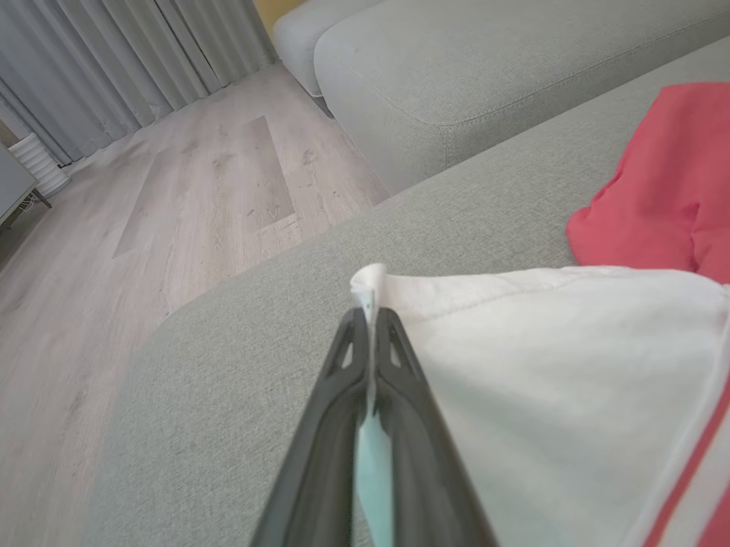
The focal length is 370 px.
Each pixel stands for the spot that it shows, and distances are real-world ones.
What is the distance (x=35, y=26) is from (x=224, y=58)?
1.314 meters

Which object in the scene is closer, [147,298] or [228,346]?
[228,346]

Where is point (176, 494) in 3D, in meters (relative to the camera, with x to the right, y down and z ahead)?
(-0.109, 0.128, 0.206)

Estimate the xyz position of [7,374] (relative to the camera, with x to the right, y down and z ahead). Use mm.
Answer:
(-1096, 308, 1090)

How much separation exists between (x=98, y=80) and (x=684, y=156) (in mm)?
3824

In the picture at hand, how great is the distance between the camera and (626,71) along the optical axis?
19.34 inches

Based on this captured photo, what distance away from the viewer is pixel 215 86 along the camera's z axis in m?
3.162

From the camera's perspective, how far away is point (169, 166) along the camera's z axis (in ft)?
6.687

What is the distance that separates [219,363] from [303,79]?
1.707 m

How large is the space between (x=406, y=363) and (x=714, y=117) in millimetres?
269

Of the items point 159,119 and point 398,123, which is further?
point 159,119

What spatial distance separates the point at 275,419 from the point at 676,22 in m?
0.706

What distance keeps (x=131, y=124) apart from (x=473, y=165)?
365.8 cm

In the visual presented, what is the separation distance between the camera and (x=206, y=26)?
2926mm

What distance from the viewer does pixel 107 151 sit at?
2924mm

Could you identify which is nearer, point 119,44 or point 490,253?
point 490,253

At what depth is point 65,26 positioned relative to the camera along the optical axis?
2672 millimetres

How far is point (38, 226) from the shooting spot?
6.925ft

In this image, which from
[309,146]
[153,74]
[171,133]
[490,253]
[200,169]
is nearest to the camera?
[490,253]

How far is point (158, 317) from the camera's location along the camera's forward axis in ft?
3.351

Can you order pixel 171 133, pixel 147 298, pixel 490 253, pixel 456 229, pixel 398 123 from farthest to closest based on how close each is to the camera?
pixel 171 133
pixel 147 298
pixel 398 123
pixel 456 229
pixel 490 253

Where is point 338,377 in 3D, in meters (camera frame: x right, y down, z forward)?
(-0.006, 0.022, 0.079)

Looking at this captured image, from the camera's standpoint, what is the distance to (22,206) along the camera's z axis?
2425mm
